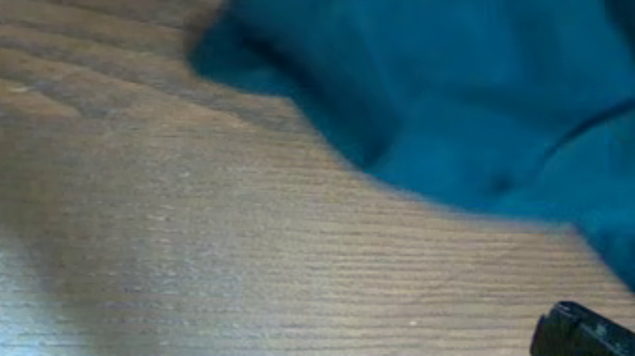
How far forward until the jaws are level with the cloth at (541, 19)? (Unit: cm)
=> Close to 23.3 cm.
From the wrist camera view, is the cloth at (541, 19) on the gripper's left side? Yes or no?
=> No.
